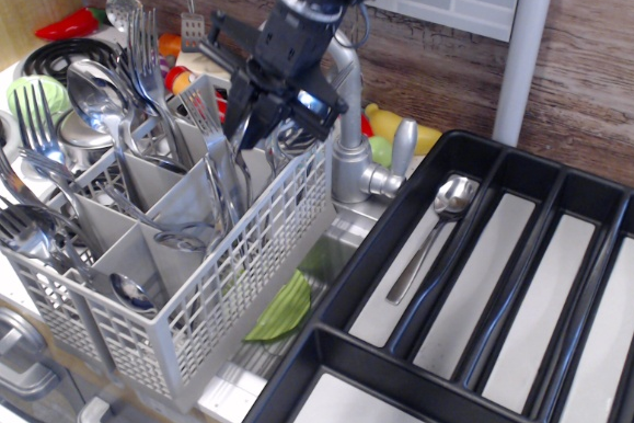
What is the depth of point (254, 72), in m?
0.414
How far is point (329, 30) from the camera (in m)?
0.402
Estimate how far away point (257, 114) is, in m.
0.415
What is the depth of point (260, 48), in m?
0.395
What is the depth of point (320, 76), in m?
0.415
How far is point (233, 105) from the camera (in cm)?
41.9
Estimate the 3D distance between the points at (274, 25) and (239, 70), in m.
0.039
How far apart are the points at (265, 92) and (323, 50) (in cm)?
4.6
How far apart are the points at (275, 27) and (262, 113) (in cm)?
5.4
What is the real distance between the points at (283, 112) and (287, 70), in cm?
2.9
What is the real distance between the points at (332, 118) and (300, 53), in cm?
4.5
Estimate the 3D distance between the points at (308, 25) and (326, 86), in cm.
4.5
